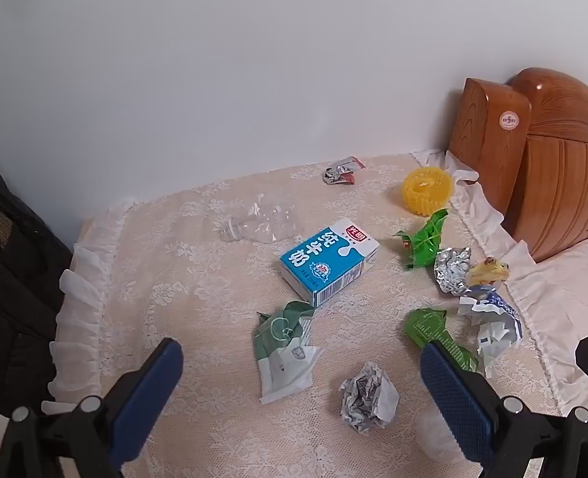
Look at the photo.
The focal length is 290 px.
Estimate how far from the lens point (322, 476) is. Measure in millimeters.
201 mm
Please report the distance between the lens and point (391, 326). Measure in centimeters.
30.6 cm
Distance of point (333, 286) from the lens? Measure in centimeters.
31.7 cm
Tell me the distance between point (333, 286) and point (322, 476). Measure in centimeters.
20.3 cm
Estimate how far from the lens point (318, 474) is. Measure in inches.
8.0 in
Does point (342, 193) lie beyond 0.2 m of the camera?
yes
